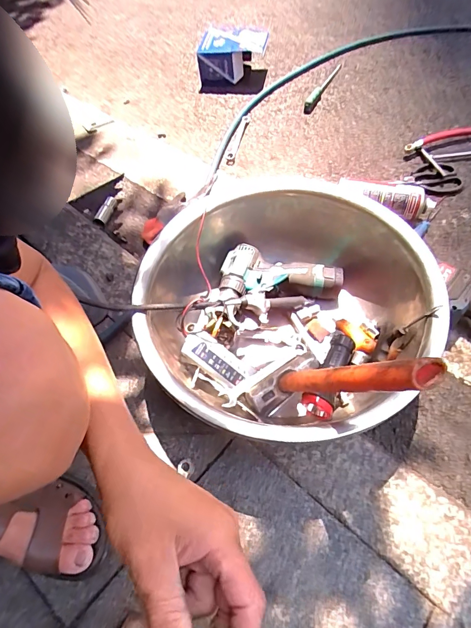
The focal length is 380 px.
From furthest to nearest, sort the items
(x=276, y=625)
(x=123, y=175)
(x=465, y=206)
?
(x=123, y=175), (x=465, y=206), (x=276, y=625)

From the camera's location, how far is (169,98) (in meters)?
1.073

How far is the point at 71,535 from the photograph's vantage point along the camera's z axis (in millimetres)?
452

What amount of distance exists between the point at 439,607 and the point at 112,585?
0.385 meters

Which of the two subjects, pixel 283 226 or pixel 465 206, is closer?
pixel 283 226

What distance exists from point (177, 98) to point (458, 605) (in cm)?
120.3

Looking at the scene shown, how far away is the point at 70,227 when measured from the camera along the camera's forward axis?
0.753m

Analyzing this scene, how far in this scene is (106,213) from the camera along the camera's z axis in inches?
31.85

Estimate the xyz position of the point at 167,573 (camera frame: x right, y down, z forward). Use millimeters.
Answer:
(-40, 152, 222)

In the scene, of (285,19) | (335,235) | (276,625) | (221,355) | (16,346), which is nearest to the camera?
(16,346)

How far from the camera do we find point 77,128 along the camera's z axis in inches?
40.02

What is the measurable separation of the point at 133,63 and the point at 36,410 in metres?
1.364

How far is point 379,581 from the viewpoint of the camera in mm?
449

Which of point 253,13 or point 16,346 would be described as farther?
point 253,13

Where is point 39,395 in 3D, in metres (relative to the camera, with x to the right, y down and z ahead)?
(-0.083, 0.035, 0.161)

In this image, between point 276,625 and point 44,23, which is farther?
point 44,23

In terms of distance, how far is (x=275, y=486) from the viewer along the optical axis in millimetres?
511

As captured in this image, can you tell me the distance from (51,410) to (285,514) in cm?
41.8

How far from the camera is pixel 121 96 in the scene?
1.109 metres

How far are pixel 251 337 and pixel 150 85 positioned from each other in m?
0.922

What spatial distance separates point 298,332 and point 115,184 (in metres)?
0.580

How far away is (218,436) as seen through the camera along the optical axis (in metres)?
0.565

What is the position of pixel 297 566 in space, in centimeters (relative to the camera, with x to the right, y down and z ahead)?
(7.6, 30.8, 46.0)
